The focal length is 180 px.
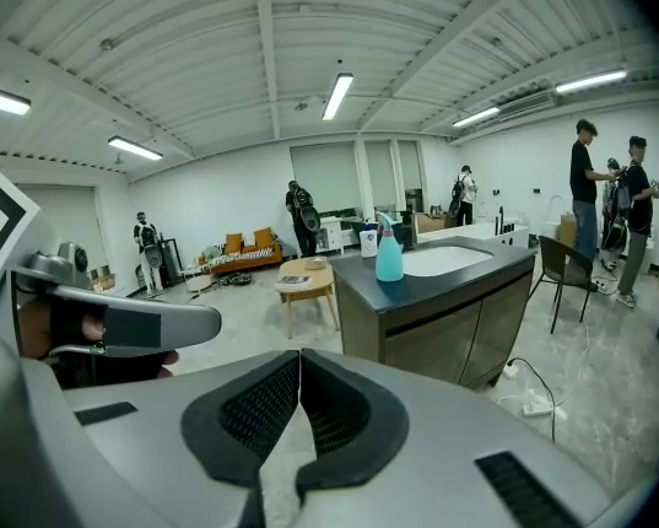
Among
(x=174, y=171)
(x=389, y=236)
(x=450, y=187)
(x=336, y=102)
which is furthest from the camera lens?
(x=450, y=187)

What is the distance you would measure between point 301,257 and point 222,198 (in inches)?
84.79

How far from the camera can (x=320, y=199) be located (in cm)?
412.4

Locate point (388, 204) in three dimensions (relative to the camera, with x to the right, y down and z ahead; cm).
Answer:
(151.1, -148.8, 452.4)

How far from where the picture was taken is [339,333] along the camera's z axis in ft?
4.839

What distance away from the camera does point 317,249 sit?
3.779 metres

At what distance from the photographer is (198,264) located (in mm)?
3156

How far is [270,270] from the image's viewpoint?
333.6cm

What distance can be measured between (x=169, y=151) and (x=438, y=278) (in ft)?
15.510

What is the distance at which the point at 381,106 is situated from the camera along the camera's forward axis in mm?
2724

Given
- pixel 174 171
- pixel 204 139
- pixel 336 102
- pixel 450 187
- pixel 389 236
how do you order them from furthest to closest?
pixel 450 187 → pixel 174 171 → pixel 204 139 → pixel 336 102 → pixel 389 236

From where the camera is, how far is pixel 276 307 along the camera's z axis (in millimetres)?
1987

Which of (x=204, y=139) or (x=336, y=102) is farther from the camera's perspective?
(x=204, y=139)

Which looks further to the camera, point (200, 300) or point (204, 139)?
point (204, 139)

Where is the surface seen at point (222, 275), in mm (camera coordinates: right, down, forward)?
(-2093, 243, 3261)

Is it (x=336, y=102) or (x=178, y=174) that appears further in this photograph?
(x=178, y=174)

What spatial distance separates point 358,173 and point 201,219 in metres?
3.782

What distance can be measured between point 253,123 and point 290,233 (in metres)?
2.371

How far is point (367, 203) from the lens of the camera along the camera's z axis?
4284mm

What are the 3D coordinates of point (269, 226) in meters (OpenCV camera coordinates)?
(-1.295, -0.818, 3.806)

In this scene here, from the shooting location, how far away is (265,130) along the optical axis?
315.8cm

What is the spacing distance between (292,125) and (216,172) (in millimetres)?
1929

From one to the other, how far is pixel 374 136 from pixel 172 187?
4.948 meters
